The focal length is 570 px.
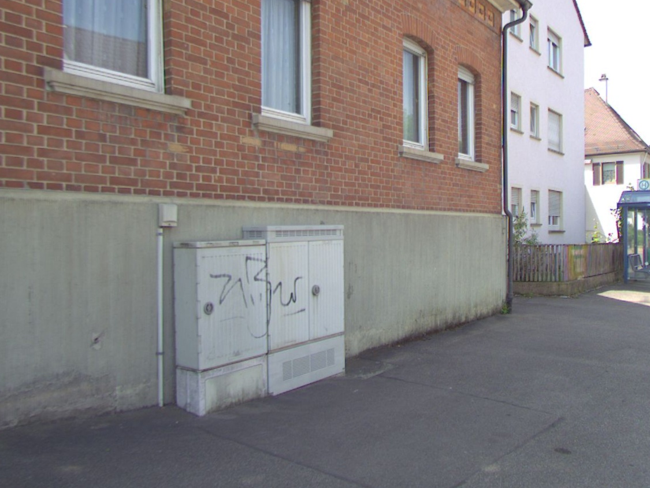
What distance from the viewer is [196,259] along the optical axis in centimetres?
456

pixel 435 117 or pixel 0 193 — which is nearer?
pixel 0 193

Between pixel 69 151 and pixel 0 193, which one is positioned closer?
pixel 0 193

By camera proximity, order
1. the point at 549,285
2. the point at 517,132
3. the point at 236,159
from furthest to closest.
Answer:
the point at 517,132 → the point at 549,285 → the point at 236,159

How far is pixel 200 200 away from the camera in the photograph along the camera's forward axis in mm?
4948

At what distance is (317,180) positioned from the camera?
20.5ft

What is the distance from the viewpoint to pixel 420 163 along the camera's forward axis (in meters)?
8.06

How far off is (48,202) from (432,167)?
5.59 metres

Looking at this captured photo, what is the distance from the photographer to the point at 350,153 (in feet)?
22.2

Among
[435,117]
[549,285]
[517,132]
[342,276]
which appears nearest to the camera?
[342,276]

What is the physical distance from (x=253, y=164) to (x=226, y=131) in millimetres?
428

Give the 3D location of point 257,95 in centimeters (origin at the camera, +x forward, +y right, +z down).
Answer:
(596, -70, -149)

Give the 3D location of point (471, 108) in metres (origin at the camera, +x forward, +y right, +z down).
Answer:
(9.75, 2.53, -2.23)

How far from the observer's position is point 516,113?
54.6 ft

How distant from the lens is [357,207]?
264 inches

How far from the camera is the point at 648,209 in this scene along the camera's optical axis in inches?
754

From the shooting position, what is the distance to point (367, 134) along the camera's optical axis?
23.0 feet

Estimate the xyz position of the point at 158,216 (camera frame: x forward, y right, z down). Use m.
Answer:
(4.63, -1.32, -0.21)

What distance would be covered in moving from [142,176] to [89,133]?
1.73ft

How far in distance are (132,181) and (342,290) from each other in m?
2.80

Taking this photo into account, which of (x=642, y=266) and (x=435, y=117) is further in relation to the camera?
(x=642, y=266)

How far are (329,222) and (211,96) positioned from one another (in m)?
1.88

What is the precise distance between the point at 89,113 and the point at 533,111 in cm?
1639
